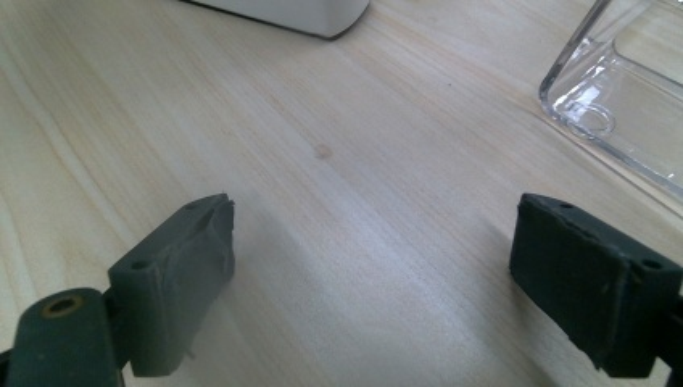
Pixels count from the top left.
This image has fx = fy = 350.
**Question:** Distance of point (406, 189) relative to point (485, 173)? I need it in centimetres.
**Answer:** Approximately 2.8 cm

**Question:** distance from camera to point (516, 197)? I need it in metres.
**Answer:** Approximately 0.112 m

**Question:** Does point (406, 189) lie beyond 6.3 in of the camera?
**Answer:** No

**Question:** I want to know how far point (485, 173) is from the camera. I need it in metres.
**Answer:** Approximately 0.117 m

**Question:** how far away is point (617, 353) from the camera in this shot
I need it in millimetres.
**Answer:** Approximately 62 mm

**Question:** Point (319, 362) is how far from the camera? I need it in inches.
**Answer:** Approximately 3.5 in

